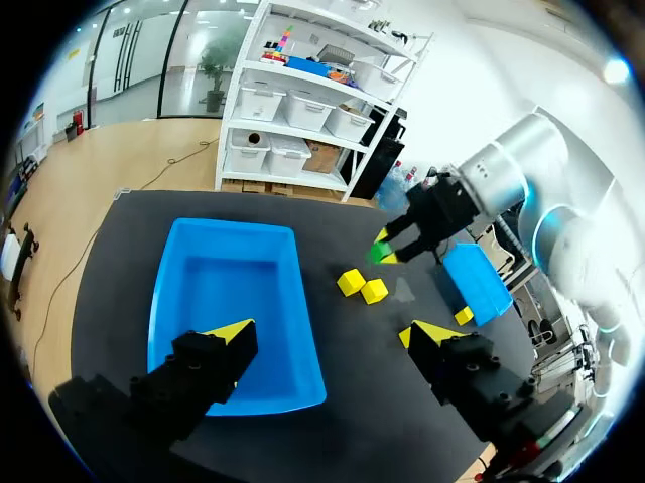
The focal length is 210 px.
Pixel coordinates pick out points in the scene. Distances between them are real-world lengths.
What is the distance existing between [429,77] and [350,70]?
1.097 meters

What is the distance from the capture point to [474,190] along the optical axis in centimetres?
24.0

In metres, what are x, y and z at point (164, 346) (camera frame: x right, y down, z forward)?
(-0.176, 0.106, 0.152)

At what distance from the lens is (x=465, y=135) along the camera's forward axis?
6.959 feet

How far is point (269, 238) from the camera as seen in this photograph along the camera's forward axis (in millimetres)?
291

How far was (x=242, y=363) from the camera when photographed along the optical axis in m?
0.082

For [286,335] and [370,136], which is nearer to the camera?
[286,335]

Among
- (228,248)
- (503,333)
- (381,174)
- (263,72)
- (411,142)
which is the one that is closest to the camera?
(228,248)

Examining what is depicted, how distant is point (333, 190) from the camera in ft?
6.372

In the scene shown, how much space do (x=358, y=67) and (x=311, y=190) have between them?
43.78 inches

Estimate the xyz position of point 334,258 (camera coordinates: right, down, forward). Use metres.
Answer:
(0.003, 0.022, 0.387)

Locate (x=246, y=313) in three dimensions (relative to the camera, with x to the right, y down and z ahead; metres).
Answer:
(-0.115, 0.090, 0.258)

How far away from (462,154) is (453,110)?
0.718 meters

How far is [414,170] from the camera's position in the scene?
82.05 inches

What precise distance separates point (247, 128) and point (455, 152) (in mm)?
2544

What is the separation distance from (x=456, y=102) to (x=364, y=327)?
2.736 meters

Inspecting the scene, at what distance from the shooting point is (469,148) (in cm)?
228.5

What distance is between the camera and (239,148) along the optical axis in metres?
1.194

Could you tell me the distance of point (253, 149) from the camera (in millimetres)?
1249

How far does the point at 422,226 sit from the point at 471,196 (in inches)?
3.53

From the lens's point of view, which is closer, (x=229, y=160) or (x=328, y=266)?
(x=328, y=266)

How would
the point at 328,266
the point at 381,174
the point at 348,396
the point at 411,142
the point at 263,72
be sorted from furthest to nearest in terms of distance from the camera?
the point at 411,142 > the point at 381,174 > the point at 263,72 > the point at 328,266 > the point at 348,396

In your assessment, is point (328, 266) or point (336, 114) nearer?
point (328, 266)
